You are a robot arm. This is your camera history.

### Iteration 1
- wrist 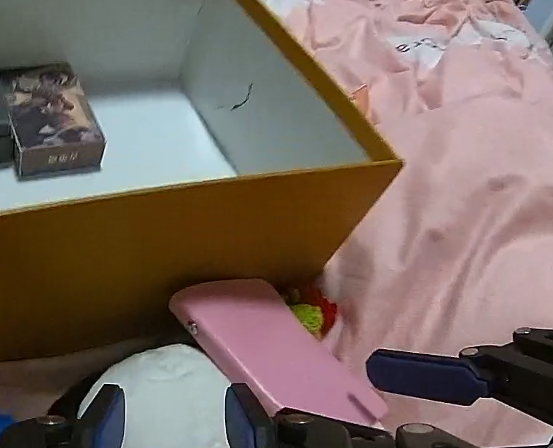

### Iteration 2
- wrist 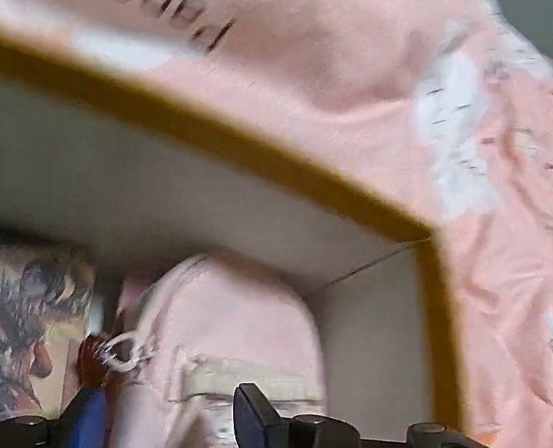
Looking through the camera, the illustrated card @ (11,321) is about 16.5 centimetres away.
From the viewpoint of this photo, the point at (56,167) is 15.0 centimetres away.
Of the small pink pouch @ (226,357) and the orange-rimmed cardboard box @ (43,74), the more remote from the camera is the small pink pouch.
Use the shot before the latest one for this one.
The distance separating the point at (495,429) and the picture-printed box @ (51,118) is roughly 32.7 centimetres.
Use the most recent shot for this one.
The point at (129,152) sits 14.7 centimetres from the camera.
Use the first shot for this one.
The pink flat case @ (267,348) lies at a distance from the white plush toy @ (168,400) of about 5.5 centimetres.
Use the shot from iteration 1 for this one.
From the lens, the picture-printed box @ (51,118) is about 32.3 centimetres away.
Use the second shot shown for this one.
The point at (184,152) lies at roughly 15.0 centimetres from the camera.
